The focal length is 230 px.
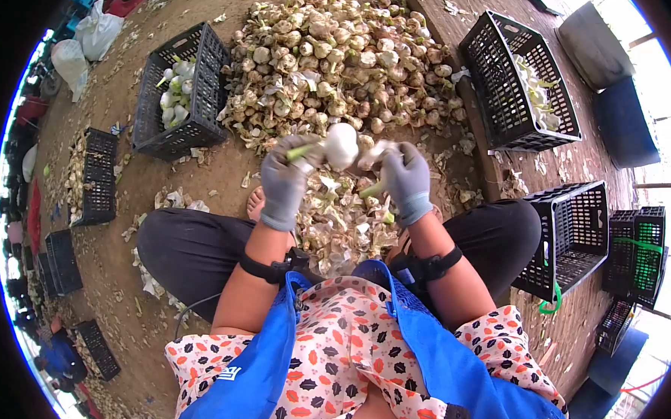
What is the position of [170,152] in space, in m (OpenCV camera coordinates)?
(-0.639, -0.223, 0.704)

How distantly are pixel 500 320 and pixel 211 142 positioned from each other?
0.929 m

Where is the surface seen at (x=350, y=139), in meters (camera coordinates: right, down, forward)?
(0.019, -0.095, 0.302)

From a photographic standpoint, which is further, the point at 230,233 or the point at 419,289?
the point at 230,233

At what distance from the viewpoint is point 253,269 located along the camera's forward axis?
324 millimetres

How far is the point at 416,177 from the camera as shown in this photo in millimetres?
323

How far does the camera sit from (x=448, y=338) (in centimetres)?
18.8

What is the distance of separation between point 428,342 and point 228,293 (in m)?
0.282

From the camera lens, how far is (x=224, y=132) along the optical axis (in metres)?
0.728

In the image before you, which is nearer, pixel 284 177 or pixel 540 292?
pixel 284 177

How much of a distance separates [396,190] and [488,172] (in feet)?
1.782

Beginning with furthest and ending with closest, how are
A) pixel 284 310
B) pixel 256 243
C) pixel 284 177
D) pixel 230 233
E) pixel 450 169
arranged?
pixel 450 169 → pixel 230 233 → pixel 256 243 → pixel 284 177 → pixel 284 310

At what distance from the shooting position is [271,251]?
0.326 metres

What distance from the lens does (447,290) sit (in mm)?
314

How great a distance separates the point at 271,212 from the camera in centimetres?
30.8

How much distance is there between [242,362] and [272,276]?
0.166 m

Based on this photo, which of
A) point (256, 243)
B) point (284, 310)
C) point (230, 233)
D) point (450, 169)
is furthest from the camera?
point (450, 169)

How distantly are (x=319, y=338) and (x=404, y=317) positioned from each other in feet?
0.288

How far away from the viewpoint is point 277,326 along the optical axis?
215 millimetres

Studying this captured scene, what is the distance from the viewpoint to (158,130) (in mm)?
671

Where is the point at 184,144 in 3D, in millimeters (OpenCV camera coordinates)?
(-554, -236, 689)

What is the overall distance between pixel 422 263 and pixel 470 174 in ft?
1.951

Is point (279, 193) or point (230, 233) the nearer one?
point (279, 193)
